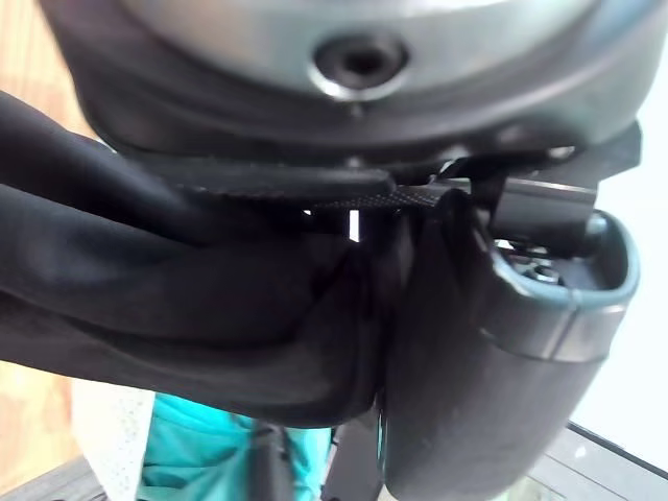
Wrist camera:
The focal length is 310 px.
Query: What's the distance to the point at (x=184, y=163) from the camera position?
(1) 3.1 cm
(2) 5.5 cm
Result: (2) 5.5 cm
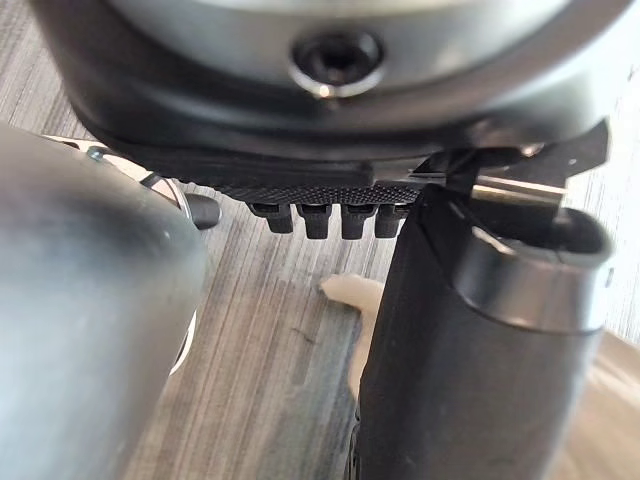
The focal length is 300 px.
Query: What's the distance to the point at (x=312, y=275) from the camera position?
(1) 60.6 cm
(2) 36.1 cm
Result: (1) 60.6 cm
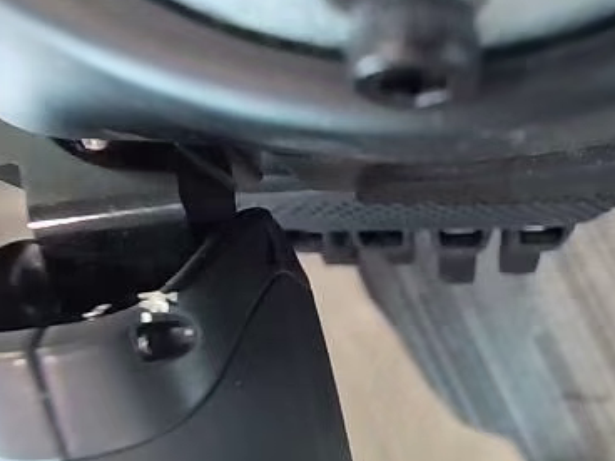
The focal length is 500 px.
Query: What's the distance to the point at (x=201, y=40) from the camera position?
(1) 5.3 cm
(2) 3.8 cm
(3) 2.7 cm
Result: (1) 5.3 cm
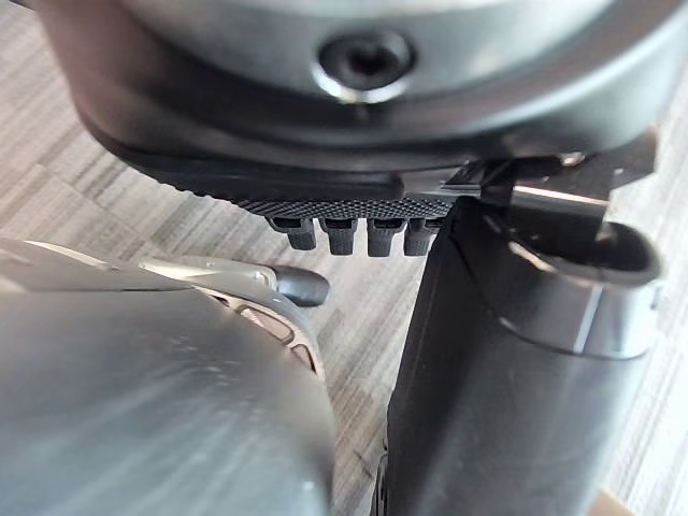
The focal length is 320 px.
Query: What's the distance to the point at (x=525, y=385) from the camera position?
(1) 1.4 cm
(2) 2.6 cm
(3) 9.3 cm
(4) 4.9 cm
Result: (4) 4.9 cm
